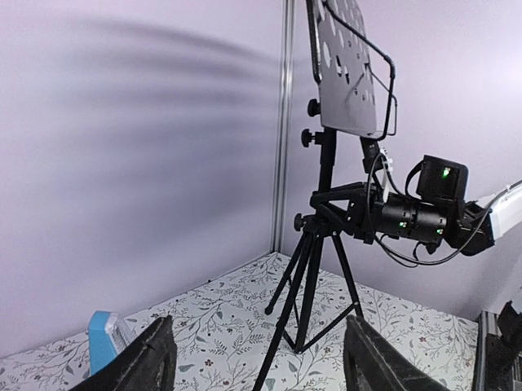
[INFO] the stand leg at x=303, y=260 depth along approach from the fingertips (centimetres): 27.1
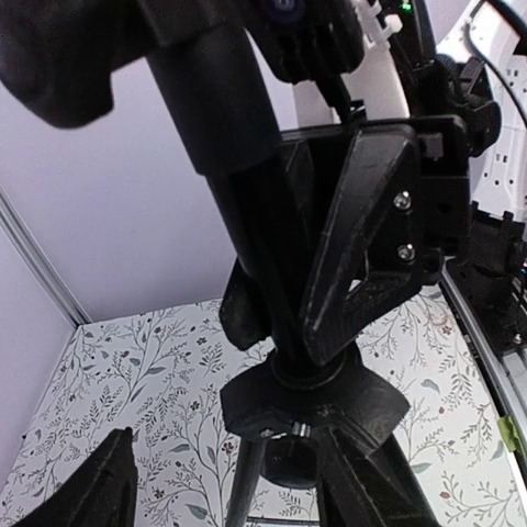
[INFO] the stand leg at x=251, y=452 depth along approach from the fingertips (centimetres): 3.5
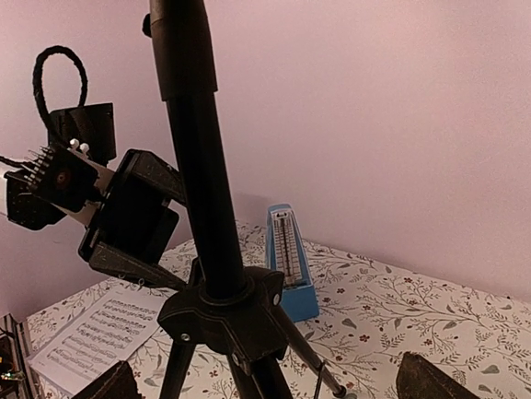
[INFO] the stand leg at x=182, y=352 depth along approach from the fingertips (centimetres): 3.6
